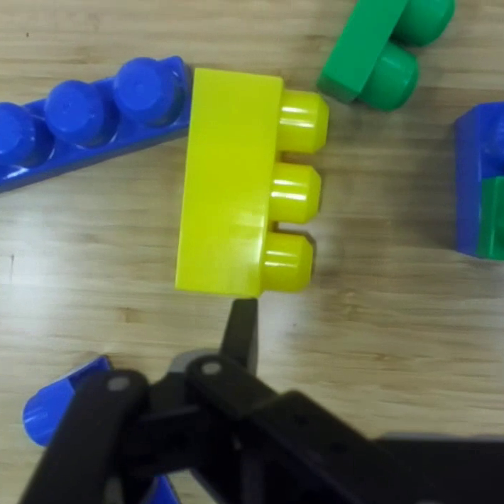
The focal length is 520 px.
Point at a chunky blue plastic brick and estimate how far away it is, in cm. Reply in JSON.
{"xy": [108, 118], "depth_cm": 22.4}
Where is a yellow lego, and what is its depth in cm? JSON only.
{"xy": [256, 119], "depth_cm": 22.0}
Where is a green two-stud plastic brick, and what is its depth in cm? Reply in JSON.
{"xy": [370, 73], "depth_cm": 21.4}
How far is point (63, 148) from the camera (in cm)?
23.5
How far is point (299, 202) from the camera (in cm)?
22.6
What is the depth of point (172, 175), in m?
0.255
